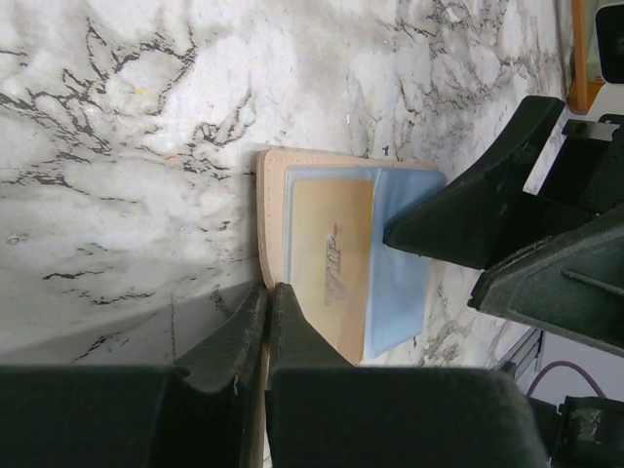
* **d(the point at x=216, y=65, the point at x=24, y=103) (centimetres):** 5.5
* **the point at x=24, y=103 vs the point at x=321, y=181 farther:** point at x=321, y=181
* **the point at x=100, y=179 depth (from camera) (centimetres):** 10.0
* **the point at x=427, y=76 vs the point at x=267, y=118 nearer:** point at x=267, y=118
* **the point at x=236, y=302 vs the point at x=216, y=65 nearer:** point at x=216, y=65
